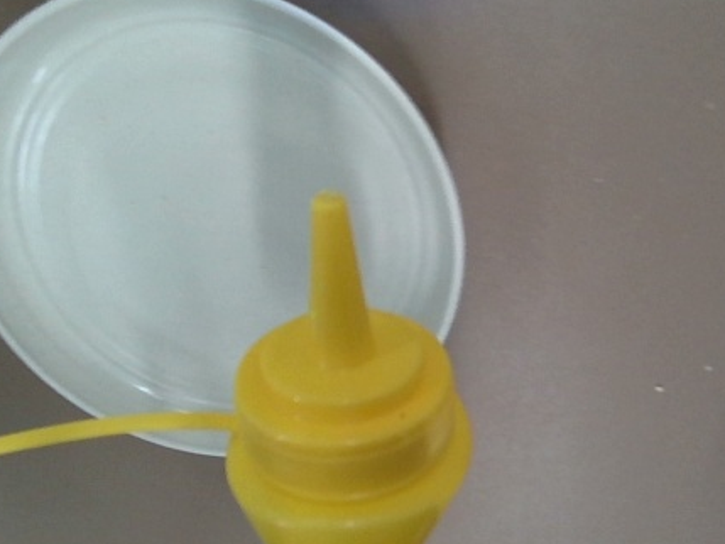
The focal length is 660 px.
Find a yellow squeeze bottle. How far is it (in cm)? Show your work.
Pixel: (347, 465)
Opposite edges: (236, 420), (451, 498)
Size in pixels = sqrt((451 - 236)^2 + (498 - 420)^2) = 229 px
Actual size ≈ 4.0 cm
Depth = focal length * actual size / size in pixels = 660 * 4.0 / 229 = 11.5 cm
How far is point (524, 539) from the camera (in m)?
0.36
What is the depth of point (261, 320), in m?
0.30
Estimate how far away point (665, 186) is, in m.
0.27
